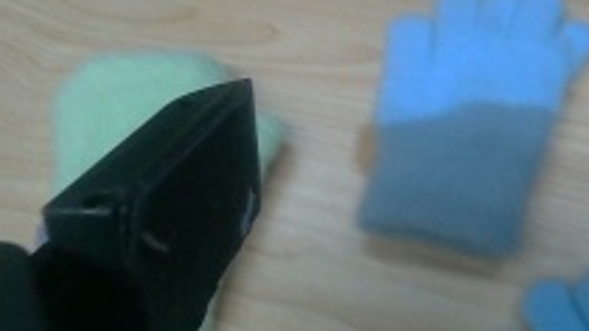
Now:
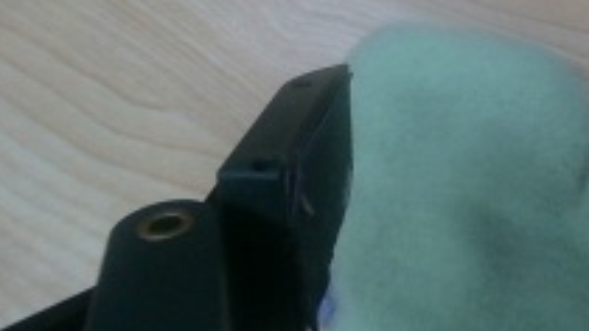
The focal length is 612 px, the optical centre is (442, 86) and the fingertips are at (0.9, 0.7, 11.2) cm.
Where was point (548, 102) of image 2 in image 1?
[193, 80]
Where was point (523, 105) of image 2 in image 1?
[175, 85]
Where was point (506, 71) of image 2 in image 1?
[164, 67]
